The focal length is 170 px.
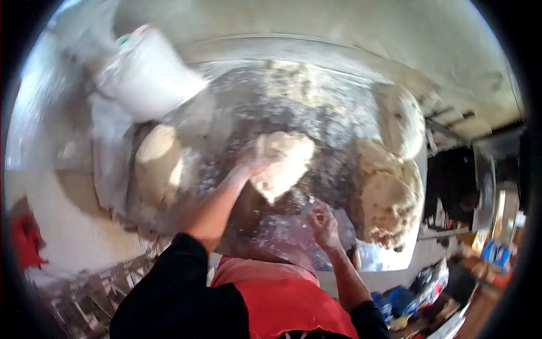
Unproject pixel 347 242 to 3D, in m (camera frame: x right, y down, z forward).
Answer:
(0.282, 0.246, 0.523)

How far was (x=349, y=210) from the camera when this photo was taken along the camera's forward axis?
0.55m

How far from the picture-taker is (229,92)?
2.030 feet

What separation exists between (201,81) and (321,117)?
20.05 inches

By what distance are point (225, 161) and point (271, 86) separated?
0.33 metres

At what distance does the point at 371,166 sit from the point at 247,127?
0.47 meters

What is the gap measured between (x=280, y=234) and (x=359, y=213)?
288mm

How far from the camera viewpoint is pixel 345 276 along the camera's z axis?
34.2 cm

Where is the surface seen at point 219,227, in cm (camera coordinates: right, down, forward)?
(-10.4, 12.1, 35.8)

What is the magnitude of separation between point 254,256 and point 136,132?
76.3 cm

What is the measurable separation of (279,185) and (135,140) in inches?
27.57

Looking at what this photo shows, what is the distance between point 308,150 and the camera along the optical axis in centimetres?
50.3

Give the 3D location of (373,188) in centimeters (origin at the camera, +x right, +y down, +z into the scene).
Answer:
(33.7, 5.2, 47.2)

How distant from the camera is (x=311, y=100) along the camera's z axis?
0.59 metres

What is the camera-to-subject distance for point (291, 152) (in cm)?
48.0

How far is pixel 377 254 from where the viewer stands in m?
0.52

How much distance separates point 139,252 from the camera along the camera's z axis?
78.9 centimetres

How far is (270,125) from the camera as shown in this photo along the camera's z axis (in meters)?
0.60
